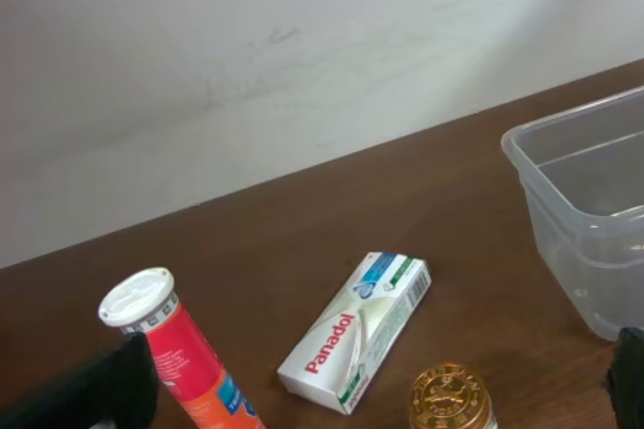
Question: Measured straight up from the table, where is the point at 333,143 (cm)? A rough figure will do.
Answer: Approx. 2 centimeters

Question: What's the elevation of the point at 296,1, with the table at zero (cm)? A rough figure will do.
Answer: Approx. 20 centimeters

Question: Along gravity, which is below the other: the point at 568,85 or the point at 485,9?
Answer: The point at 568,85

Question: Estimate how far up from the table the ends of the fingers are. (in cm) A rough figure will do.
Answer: Approx. 17 centimeters

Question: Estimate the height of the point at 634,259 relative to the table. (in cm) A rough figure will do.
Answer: Approx. 7 centimeters

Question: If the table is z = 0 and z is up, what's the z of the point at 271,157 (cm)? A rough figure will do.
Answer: Approx. 3 centimeters

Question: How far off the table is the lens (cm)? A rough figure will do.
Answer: Approx. 25 centimeters

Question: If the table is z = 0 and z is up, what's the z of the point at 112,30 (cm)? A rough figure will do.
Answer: Approx. 23 centimeters

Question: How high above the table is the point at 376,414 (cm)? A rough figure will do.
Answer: Approx. 0 centimeters

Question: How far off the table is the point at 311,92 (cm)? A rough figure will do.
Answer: Approx. 9 centimeters

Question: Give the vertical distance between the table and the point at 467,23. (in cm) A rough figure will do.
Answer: Approx. 11 centimeters

